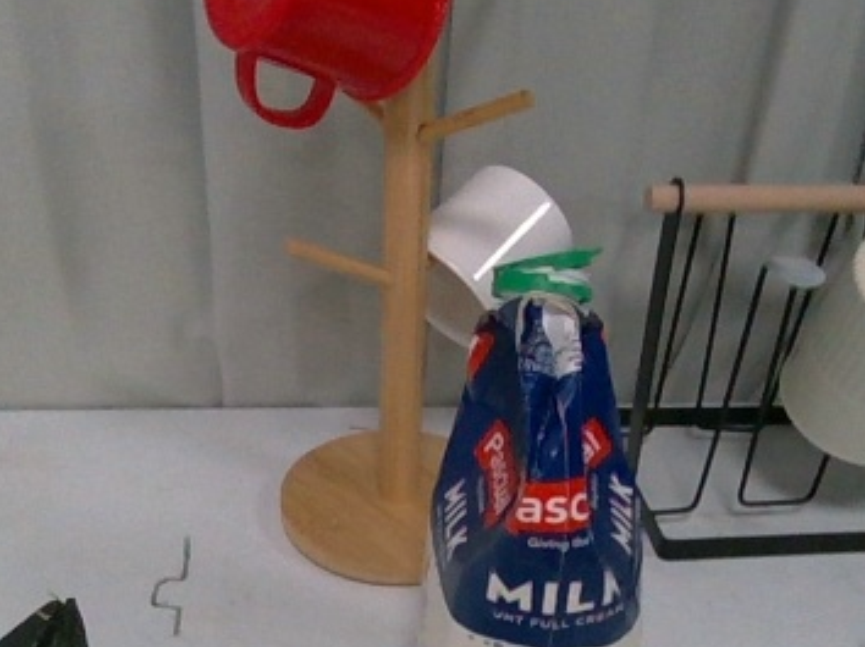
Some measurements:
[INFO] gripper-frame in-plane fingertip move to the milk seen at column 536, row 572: 0.04 m to the right, 0.11 m down.
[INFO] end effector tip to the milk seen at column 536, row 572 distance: 0.18 m.
